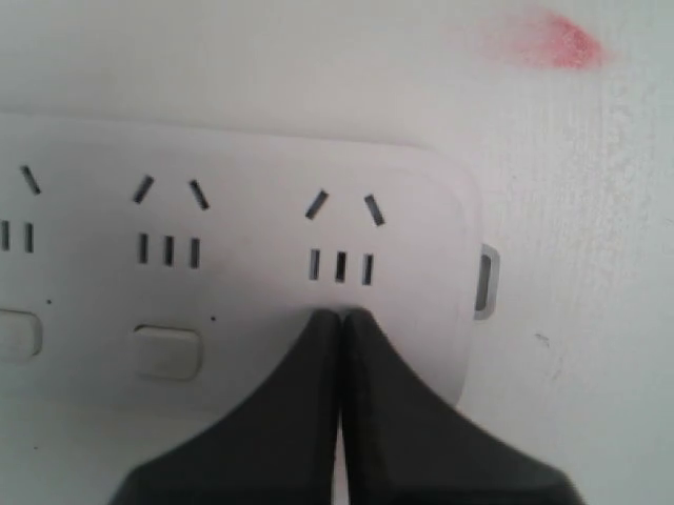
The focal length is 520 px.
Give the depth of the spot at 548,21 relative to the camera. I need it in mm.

Somewhere near 121mm.

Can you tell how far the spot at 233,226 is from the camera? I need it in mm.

119mm or so.

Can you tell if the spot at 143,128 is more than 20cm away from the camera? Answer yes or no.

No

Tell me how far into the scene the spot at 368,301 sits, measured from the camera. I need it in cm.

Maybe 12cm.

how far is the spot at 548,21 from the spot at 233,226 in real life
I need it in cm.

9cm

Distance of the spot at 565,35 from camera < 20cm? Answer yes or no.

Yes

